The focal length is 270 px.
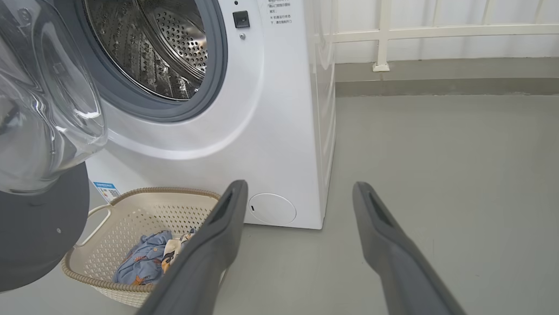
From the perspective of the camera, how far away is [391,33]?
1.017 metres

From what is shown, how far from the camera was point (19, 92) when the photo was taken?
271mm

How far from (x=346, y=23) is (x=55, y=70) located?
3.348 feet

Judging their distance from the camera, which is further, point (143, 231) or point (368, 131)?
point (368, 131)

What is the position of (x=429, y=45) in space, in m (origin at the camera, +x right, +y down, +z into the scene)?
(0.639, -0.475, 1.092)

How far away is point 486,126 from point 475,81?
0.817 feet

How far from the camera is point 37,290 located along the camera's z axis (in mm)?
593

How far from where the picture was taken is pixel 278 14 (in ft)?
1.094

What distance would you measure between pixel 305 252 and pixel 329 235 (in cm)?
6.7

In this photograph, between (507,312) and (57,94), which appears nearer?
(57,94)

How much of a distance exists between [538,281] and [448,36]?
0.892 metres

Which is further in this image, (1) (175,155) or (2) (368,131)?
(2) (368,131)

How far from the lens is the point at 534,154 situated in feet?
2.297

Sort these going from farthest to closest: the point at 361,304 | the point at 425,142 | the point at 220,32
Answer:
the point at 425,142
the point at 361,304
the point at 220,32

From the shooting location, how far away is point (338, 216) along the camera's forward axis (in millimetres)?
637

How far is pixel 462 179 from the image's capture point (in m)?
0.670

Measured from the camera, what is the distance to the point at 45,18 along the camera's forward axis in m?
0.315

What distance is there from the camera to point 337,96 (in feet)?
3.752

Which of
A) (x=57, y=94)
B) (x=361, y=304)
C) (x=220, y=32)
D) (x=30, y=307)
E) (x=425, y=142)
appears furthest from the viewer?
(x=425, y=142)

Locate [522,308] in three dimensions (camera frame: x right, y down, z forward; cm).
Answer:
(39.9, 24.9, 42.0)

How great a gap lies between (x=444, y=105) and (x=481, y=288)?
2.396ft

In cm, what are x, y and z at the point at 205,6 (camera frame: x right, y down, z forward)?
(-10.1, -20.6, 35.9)

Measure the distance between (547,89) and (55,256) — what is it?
144.2 cm
